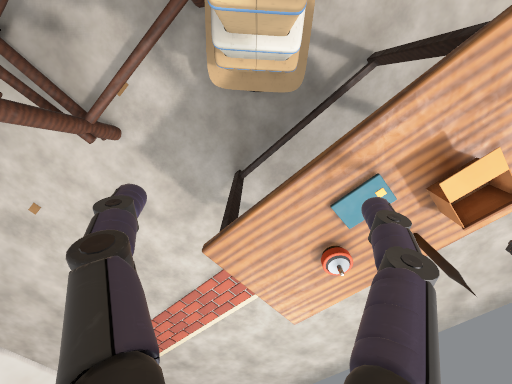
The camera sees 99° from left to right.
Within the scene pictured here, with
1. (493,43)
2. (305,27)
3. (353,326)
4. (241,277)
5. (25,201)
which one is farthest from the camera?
(353,326)

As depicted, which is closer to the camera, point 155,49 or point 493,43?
point 493,43

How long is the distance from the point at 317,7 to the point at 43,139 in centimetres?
190.0

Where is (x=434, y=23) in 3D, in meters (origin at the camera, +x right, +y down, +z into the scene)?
(0.968, -0.913, 1.196)

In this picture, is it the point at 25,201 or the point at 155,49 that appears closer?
the point at 155,49

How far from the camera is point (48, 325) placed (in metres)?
2.381

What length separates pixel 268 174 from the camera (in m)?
1.590

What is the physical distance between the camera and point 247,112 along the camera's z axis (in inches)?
55.34

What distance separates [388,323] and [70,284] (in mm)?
94

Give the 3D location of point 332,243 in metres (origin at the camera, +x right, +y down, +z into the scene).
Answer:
(0.286, 0.193, 0.826)

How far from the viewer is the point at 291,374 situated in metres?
2.770

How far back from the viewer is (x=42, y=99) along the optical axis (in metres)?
1.145

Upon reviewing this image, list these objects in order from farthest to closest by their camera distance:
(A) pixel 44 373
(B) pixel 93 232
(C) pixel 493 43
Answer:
1. (A) pixel 44 373
2. (C) pixel 493 43
3. (B) pixel 93 232

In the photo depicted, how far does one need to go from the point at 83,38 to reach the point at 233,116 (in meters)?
0.925

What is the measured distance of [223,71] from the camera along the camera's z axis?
3.710 feet

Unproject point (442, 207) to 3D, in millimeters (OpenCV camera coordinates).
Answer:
(599, 50, 708)

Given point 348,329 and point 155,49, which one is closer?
point 155,49

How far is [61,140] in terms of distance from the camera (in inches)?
58.89

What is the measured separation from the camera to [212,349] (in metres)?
2.549

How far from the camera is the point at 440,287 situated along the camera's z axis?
2074 mm

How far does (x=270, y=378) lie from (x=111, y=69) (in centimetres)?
360.7

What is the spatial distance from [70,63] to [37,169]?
2.693ft

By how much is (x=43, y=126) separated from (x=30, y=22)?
2.267ft
